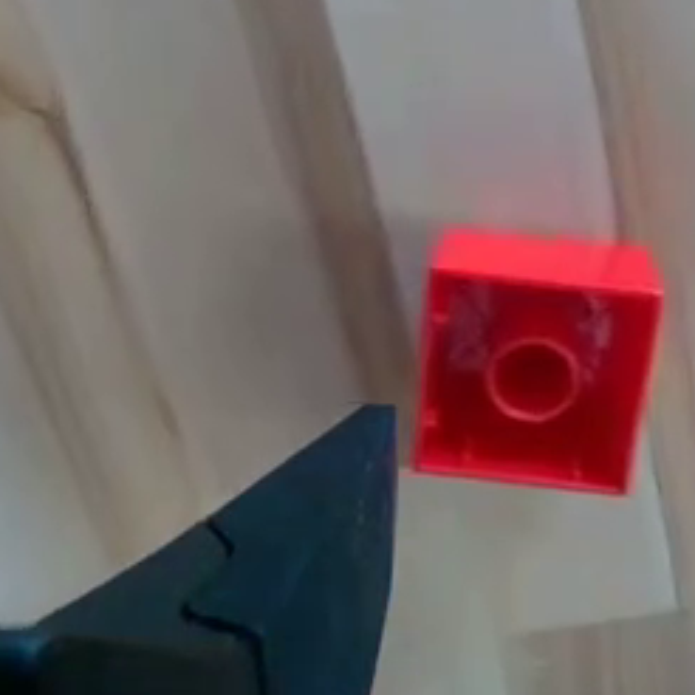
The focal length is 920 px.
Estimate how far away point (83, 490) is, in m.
0.161
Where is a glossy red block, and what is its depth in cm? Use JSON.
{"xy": [543, 303], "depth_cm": 12.3}
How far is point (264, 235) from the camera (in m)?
0.144
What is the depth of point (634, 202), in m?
0.140
